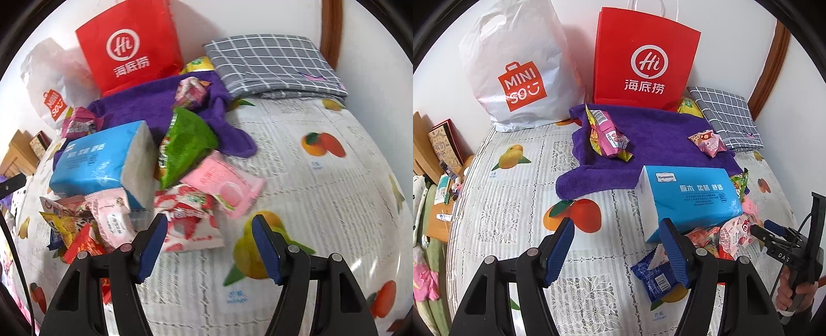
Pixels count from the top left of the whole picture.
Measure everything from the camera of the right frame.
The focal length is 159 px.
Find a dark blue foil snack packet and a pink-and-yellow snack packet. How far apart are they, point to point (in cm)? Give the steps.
Dark blue foil snack packet: pixel (653, 281), depth ≈ 15.5 cm
Pink-and-yellow snack packet: pixel (609, 137), depth ≈ 22.2 cm
Gap in the image plane ≈ 18.7 cm
Depth gap = 22.2 - 15.5 = 6.7 cm
Straight-line distance = √(gap in the image plane² + depth gap²) = √(18.7² + 6.7²) = 19.9 cm
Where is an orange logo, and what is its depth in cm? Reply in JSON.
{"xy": [516, 75], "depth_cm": 20.8}
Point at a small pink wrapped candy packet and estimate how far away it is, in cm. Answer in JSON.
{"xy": [708, 141], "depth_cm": 30.5}
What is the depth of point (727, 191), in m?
0.194
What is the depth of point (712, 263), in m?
0.062
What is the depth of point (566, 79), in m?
0.259
